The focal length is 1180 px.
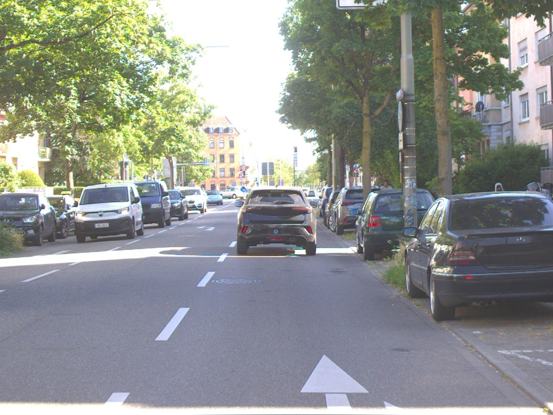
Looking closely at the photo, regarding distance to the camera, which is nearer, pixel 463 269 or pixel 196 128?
pixel 463 269

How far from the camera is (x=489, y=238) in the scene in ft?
40.5

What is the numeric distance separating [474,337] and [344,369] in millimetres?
2450

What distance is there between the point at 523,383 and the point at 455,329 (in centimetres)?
357

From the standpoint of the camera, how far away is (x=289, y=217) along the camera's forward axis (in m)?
25.4

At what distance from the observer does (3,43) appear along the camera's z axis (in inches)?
1216

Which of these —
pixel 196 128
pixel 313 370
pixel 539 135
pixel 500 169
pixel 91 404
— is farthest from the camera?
pixel 196 128

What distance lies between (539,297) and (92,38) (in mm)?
21660

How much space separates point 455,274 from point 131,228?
81.7 ft

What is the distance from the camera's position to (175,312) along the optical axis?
46.3 ft

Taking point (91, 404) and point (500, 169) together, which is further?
point (500, 169)

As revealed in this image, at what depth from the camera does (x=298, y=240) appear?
25.8 meters

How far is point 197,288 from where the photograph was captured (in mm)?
17318

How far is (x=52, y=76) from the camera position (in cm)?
3184

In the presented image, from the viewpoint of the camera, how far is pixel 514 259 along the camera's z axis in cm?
1231

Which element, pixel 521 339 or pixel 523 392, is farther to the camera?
pixel 521 339

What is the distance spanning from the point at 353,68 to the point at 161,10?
8028mm

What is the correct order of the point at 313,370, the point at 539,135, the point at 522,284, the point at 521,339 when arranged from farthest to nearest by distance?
the point at 539,135 → the point at 522,284 → the point at 521,339 → the point at 313,370

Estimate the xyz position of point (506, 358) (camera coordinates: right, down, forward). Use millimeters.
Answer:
(2015, 1316, 10370)

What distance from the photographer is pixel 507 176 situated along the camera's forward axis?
177 ft

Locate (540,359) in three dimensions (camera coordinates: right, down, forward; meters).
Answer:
(2.30, 1.31, 10.29)

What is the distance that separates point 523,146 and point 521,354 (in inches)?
1753

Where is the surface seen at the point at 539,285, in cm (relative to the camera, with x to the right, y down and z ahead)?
(275, 81, 1235)
